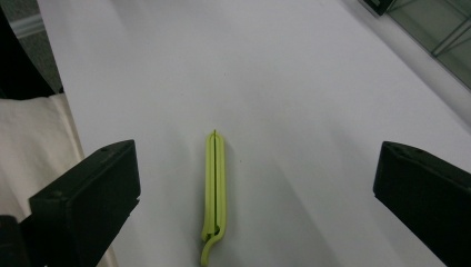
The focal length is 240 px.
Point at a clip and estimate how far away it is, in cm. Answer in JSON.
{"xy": [214, 188], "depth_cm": 12.4}
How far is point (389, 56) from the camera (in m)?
0.17
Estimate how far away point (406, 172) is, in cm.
7.5
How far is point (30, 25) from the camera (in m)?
1.15
